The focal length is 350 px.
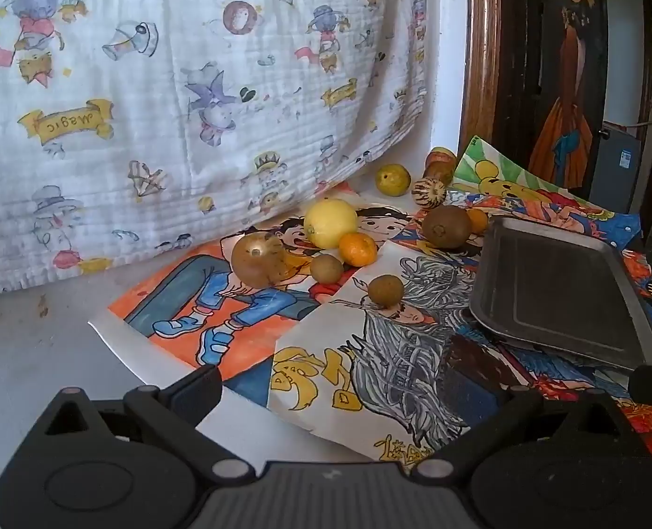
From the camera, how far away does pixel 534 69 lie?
2.520 feet

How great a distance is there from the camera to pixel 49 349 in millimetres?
222

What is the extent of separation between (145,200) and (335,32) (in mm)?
292

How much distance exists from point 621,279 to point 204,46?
51.7cm

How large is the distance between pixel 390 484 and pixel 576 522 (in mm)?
35

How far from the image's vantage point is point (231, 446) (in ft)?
0.559

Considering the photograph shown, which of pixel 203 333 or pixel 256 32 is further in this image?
pixel 256 32

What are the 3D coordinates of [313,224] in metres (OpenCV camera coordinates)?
(-0.013, -0.041, 0.356)

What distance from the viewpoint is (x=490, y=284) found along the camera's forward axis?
12.41 inches

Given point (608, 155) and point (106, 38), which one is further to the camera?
point (608, 155)

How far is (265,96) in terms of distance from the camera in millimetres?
312

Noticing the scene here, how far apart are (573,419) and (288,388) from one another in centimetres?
16.2

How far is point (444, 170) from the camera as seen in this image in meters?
0.604

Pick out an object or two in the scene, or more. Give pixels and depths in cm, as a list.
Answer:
- cartoon-print cloth (180,112): 25.0 cm

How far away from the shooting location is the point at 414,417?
0.179m

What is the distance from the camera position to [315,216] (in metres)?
0.359

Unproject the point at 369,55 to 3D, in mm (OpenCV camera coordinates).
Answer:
(58, -288, 413)

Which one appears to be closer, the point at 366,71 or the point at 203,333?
the point at 203,333
